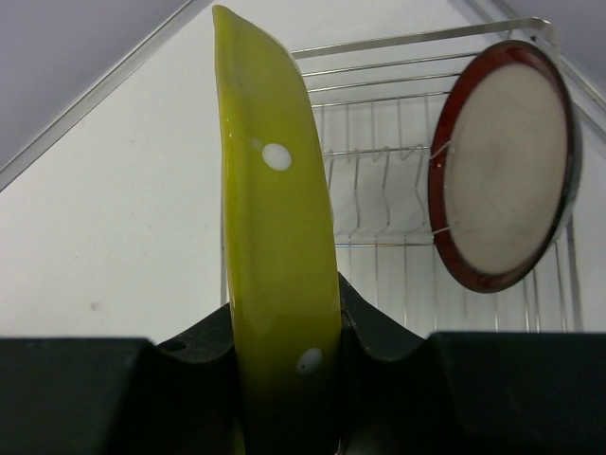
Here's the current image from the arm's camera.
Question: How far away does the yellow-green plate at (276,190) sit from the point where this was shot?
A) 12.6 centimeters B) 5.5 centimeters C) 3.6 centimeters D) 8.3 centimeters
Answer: D

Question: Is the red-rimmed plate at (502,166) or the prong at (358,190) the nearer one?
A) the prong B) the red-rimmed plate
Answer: B

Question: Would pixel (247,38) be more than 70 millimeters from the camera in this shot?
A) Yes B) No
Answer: A

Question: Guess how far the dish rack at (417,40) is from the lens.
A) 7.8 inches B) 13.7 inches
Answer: B

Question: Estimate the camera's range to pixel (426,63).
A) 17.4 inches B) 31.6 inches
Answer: A

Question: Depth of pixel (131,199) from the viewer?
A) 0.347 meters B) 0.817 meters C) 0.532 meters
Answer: C

